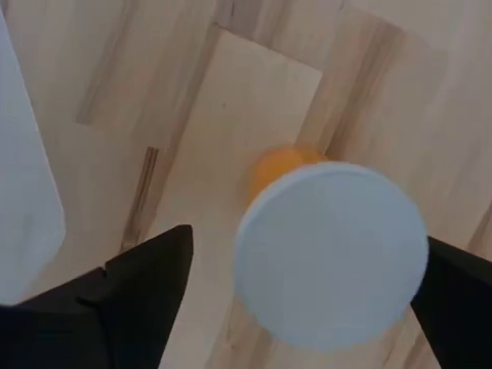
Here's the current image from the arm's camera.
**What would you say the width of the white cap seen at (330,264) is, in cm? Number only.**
4.4

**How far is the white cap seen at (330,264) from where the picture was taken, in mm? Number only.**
75

